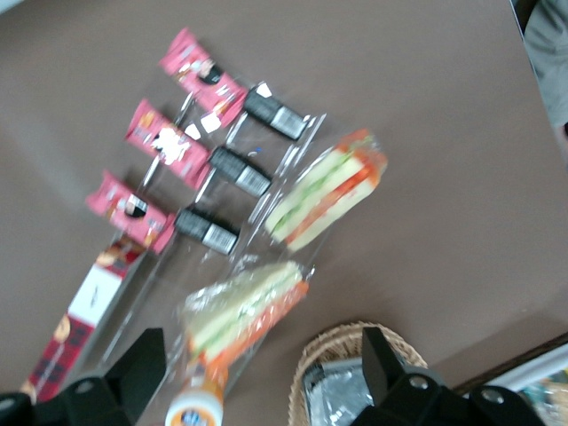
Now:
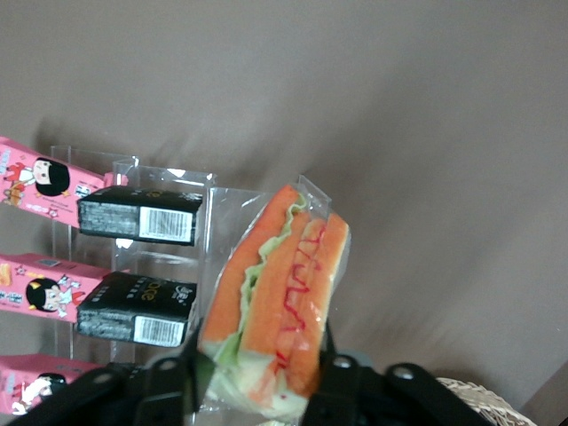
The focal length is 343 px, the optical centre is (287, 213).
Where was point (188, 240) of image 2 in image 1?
[293, 137]
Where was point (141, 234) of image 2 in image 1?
[270, 123]
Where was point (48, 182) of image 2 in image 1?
[202, 76]
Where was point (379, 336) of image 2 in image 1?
[349, 280]
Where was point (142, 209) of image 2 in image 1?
[277, 109]
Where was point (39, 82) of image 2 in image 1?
[209, 14]
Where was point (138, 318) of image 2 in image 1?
[243, 170]
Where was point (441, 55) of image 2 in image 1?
[460, 110]
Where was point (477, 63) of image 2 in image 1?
[479, 125]
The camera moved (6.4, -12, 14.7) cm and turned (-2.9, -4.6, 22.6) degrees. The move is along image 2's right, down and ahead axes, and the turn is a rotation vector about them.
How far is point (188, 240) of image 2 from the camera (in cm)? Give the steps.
Match in image 1: (293, 137)
Lens distortion: small
Corrected for the turn = (293, 137) rotated by (2.9, 4.6, -22.6) degrees = (287, 117)
Parallax in y = 117 - 240 = -123 px
Pixels from centre = 117 - 213 = -96 px
Depth = (focal length × move down - pixels from centre × move ahead) / parallax = (343 × (-12) - (-96) × 14.7) / (-123) = (-4116 - (-1411.2)) / (-123) = -2704.8 / (-123) = 22.0 cm
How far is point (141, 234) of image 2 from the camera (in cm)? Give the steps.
Match in image 1: (270, 123)
Lens distortion: small
Corrected for the turn = (270, 123) rotated by (2.9, 4.6, -22.6) degrees = (260, 113)
Parallax in y = 113 - 234 = -121 px
Pixels from centre = 113 - 213 = -100 px
Depth = (focal length × move down - pixels from centre × move ahead) / parallax = (343 × (-12) - (-100) × 14.7) / (-121) = (-4116 - (-1470)) / (-121) = -2646 / (-121) = 21.9 cm
